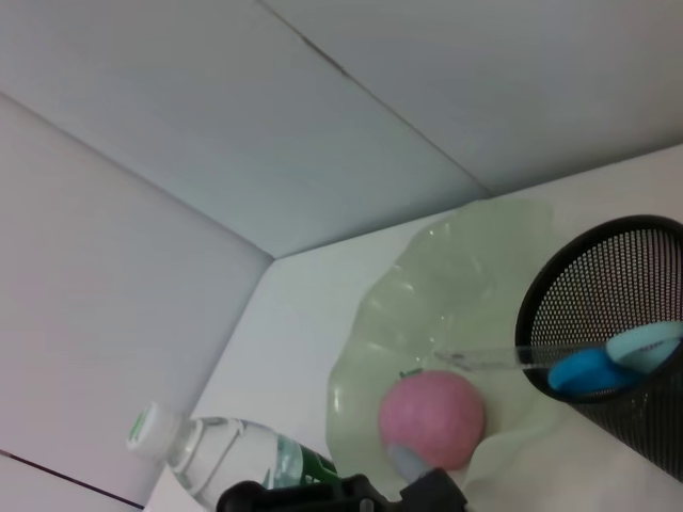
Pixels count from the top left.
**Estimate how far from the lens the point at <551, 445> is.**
365 millimetres.

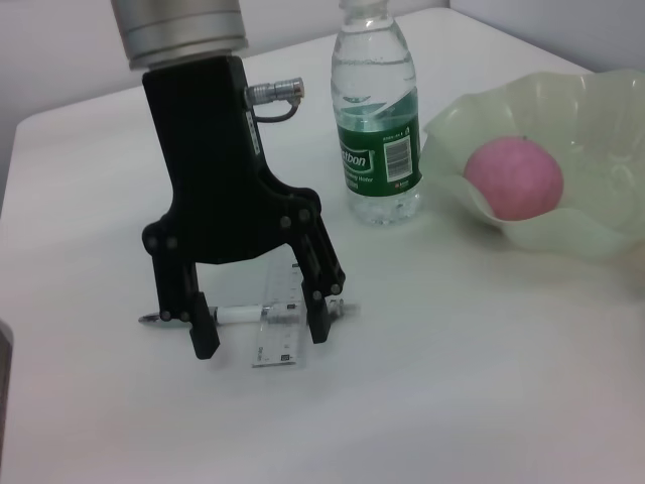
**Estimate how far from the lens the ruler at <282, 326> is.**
395 millimetres.

